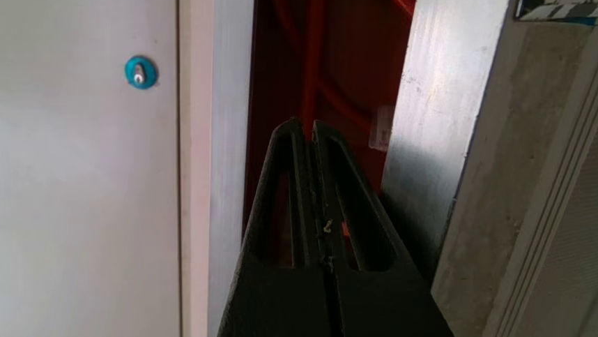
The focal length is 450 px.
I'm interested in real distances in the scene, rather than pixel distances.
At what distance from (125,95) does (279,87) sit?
286 mm

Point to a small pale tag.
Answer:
(383, 128)

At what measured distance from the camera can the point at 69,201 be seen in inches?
31.34

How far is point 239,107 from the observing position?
436 mm

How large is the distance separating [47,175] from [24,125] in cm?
9.6

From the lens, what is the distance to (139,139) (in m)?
0.722

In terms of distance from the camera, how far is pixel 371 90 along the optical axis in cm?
58.4

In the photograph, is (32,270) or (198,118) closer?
(198,118)

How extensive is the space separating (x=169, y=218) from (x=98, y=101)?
23.2 centimetres

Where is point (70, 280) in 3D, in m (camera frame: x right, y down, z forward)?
(-0.455, 0.221, 0.884)

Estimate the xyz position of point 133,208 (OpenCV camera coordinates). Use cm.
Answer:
(-29.1, 7.0, 78.7)

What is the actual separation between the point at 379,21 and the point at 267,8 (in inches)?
5.38

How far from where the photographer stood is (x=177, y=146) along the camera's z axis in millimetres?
720

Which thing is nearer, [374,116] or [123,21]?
[374,116]

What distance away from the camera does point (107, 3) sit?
627 mm

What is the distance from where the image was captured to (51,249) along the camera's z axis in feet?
2.800

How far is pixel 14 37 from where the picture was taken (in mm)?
668

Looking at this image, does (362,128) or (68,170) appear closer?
(362,128)
